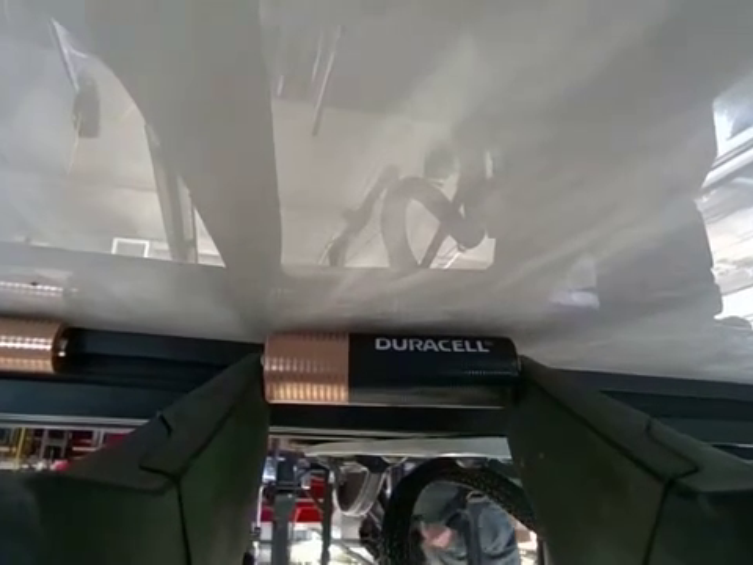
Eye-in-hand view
Work out how long the black-and-copper battery seen at [383, 369] is. Measure in centimeters. Format: JSON
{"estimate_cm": 4.8}
Quick check: the black-and-copper battery seen at [383, 369] wider than 3 cm? Format: JSON
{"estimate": false}
What's the depth to the black-and-copper battery seen at [383, 369]? Measure in centimeters. Format: JSON
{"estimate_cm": 9.6}
